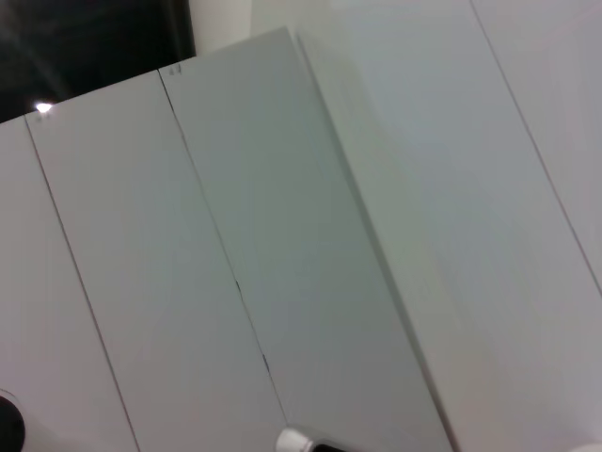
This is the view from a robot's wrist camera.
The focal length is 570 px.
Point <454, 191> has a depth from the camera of eighty-eight centimetres.
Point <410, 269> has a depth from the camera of one hundred thirty-five centimetres.
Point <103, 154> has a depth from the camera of one hundred fifty-six centimetres.
